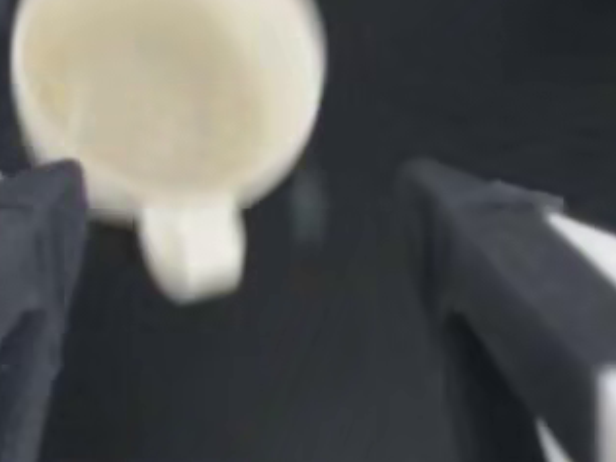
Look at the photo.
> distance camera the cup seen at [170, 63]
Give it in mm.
400 mm
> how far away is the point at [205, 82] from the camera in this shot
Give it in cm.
39.9 cm
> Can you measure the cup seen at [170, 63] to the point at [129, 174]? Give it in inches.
1.5 in
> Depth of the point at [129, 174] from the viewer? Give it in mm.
392 mm
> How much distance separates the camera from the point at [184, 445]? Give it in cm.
39.0 cm
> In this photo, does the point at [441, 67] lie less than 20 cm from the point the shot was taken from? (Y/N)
N
